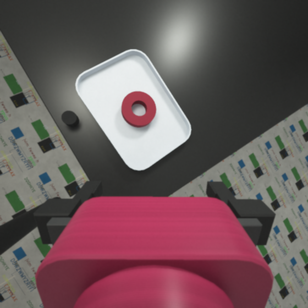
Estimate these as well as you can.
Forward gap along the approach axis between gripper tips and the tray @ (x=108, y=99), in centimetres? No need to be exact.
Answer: The tray: 23 cm.
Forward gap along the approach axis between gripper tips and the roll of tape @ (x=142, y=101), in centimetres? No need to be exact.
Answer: The roll of tape: 22 cm.
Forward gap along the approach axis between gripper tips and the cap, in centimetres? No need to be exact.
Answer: The cap: 18 cm.
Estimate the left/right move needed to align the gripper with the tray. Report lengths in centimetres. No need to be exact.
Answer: It comes to 10 cm to the left.
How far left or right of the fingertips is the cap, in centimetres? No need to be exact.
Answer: Something like 16 cm to the left.
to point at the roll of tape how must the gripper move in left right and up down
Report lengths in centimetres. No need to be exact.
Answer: Shift 2 cm to the left and 7 cm up.
